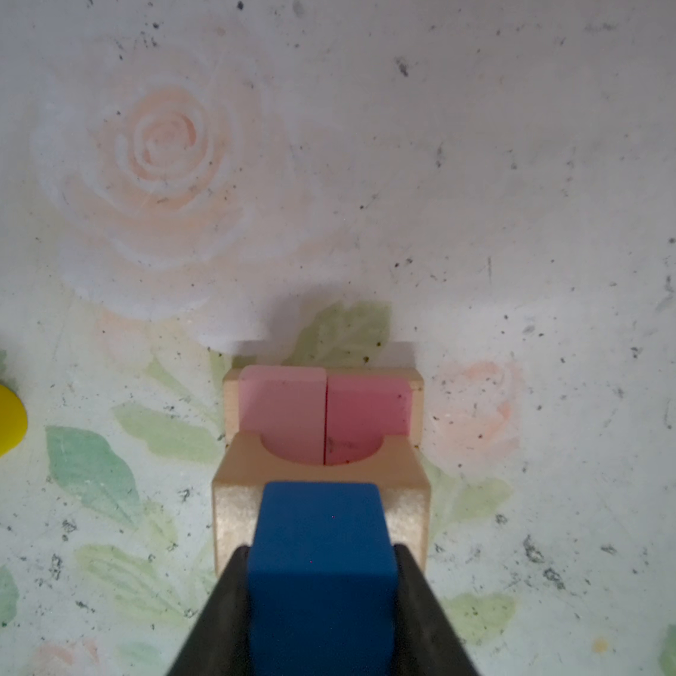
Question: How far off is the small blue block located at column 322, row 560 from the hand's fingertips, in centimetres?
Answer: roughly 1.6 centimetres

